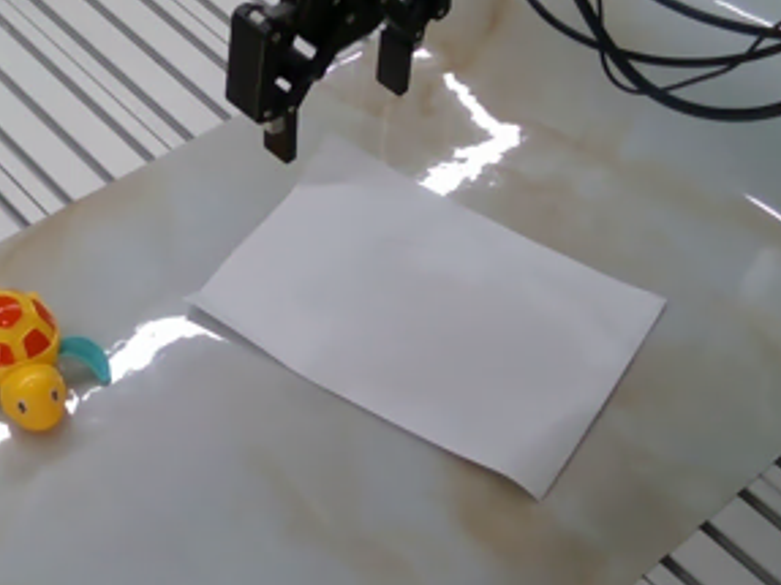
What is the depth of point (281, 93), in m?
0.68
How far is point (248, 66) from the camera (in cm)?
66.0
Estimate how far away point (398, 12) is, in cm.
69.7
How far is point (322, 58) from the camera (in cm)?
67.6
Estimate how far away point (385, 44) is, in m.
0.75
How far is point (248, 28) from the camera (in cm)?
64.7
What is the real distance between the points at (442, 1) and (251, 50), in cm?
13.5
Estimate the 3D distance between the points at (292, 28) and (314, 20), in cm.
3.2
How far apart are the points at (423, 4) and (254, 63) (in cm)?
13.5
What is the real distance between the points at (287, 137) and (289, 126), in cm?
0.8
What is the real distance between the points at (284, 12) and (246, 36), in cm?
2.3
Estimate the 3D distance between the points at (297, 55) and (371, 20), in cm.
4.9
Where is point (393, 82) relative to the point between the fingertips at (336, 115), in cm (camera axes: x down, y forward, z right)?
-2.3, 1.4, 3.5
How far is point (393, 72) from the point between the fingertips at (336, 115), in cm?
4.5
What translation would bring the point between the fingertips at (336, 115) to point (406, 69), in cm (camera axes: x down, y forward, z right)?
-2.7, -0.1, 4.2
